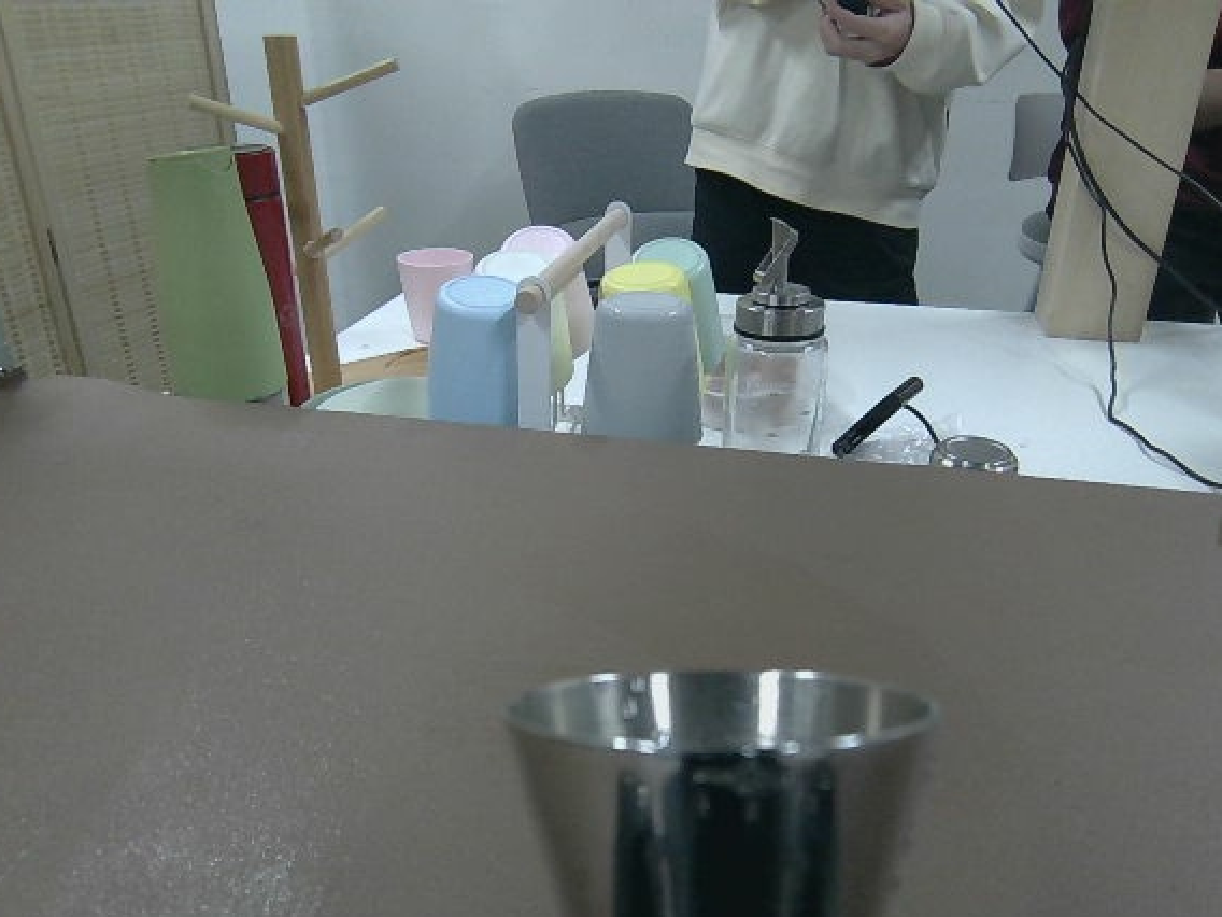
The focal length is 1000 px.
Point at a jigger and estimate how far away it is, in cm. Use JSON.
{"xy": [721, 808], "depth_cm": 19.3}
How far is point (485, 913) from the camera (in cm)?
30.8
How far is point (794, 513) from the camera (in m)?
0.522
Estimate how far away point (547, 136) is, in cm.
180.4
